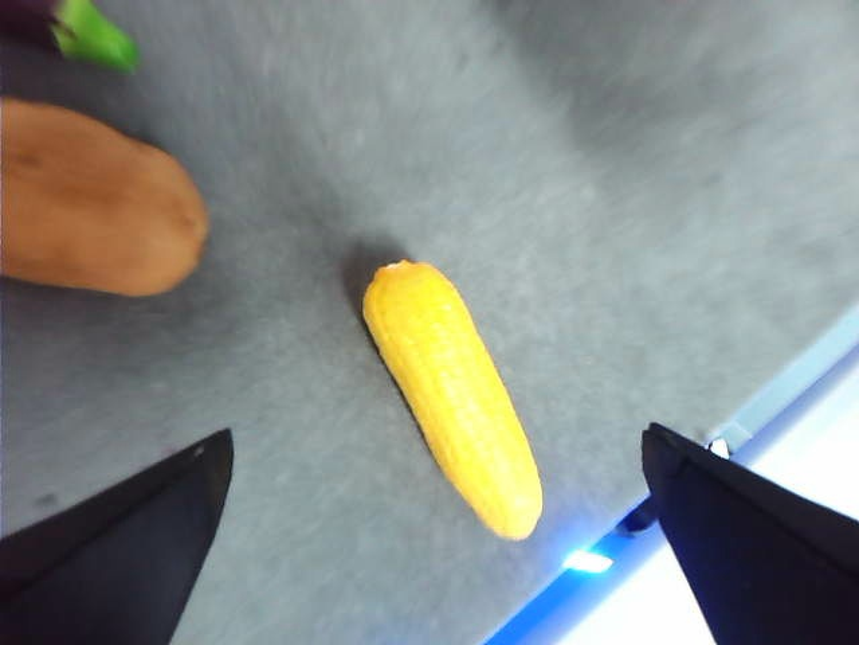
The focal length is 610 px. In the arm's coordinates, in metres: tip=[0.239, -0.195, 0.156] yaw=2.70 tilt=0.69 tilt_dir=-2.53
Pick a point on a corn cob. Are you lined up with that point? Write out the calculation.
Corn cob: pixel (450, 395)
Going straight down, the gripper lands at: (311, 457)
Error right in the picture ~ 0.050 m
Error up in the picture ~ 0.025 m
Picture right, in the arm's axes = (cos(yaw), sin(yaw)) = (cos(2.70), sin(2.70)) = (-0.904, 0.427)
Picture up, in the arm's axes = (-sin(yaw), cos(yaw)) = (-0.427, -0.904)
Move = error right * picture right + error up * picture up = 0.050 * (-0.904, 0.427) + 0.025 * (-0.427, -0.904) = (-0.056, -0.001) m
New position = tip + move = (0.239, -0.195) + (-0.056, -0.001) = (0.183, -0.196) m
Length of the move = sqrt((-0.056)**2 + (-0.001)**2) = 0.056 m
Lined up (within 0.02 m)? 0.056 >= 0.02, so no
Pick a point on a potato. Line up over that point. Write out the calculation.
Potato: pixel (94, 202)
Going straight down, the gripper lands at: (311, 457)
Error right in the picture ~ -0.084 m
Error up in the picture ~ 0.080 m
Picture right, in the arm's axes = (cos(yaw), sin(yaw)) = (cos(2.70), sin(2.70)) = (-0.904, 0.427)
Picture up, in the arm's axes = (-sin(yaw), cos(yaw)) = (-0.427, -0.904)
Move = error right * picture right + error up * picture up = -0.084 * (-0.904, 0.427) + 0.080 * (-0.427, -0.904) = (0.042, -0.108) m
New position = tip + move = (0.239, -0.195) + (0.042, -0.108) = (0.281, -0.303) m
Length of the move = sqrt(0.042**2 + (-0.108)**2) = 0.116 m
Lined up before moving (within 0.02 m)? 0.116 >= 0.02, so no
